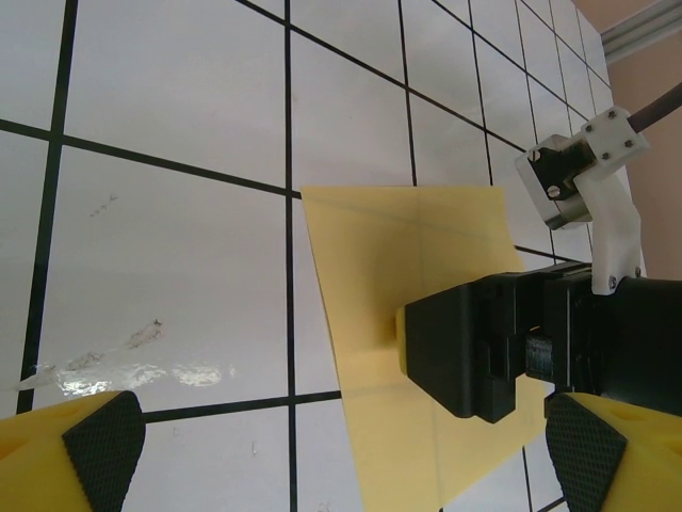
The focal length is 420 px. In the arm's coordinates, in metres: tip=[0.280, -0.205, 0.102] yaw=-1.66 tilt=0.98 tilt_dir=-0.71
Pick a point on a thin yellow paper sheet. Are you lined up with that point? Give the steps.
Thin yellow paper sheet: at (391, 245)
Spot straight below the gripper: (184, 397)
Error right in the image ≈ 0.117 m
Error up in the image ≈ 0.085 m
Image right, in the arm's axes = (cos(yaw), sin(yaw)) = (cos(-1.66), sin(-1.66)) = (-0.089, -0.996)
Image up, in the arm's axes = (-sin(yaw), cos(yaw)) = (0.996, -0.089)
Move = error right × image right + error up × image up = 0.117 × (-0.089, -0.996) + 0.085 × (0.996, -0.089) = (0.074, -0.124) m
New position = tip + move = (0.280, -0.205) + (0.074, -0.124) = (0.354, -0.329) m
Length of the move = √(0.074² + (-0.124)²) = 0.144 m
Lined up (within 0.02 m)? 0.144 ≥ 0.02, so no
